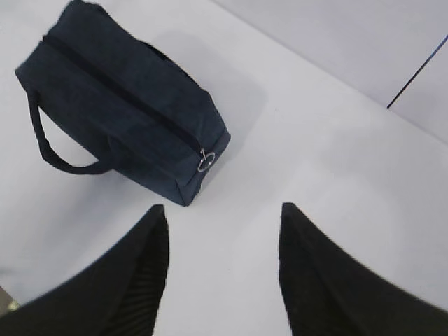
Tell me the gap between the fingertips and the bag at [108, 87]. Roughly is fine.
About 12 inches from the bag at [108, 87].
